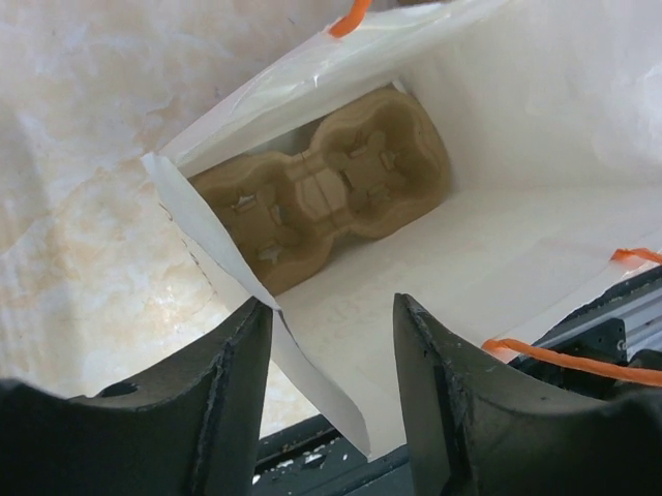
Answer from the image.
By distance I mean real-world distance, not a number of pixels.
The direct distance between the spot at pixel (x=422, y=338) and the spot at pixel (x=263, y=318) works out to 4.8 centimeters.
From the lens, the spot at pixel (x=214, y=97) is about 36.5 centimeters away.
The spot at pixel (x=422, y=338) is at a depth of 10.4 centimeters.
The estimated depth of the spot at pixel (x=111, y=358) from the camera is 36.0 centimeters.
From the lens, the spot at pixel (x=200, y=180) is about 34.1 centimeters away.
Relative to the camera, the spot at pixel (x=31, y=239) is deeper than the spot at pixel (x=263, y=318) by 19.9 centimeters.
The distance from the spot at pixel (x=214, y=97) to the spot at pixel (x=31, y=239) is 17.6 centimeters.
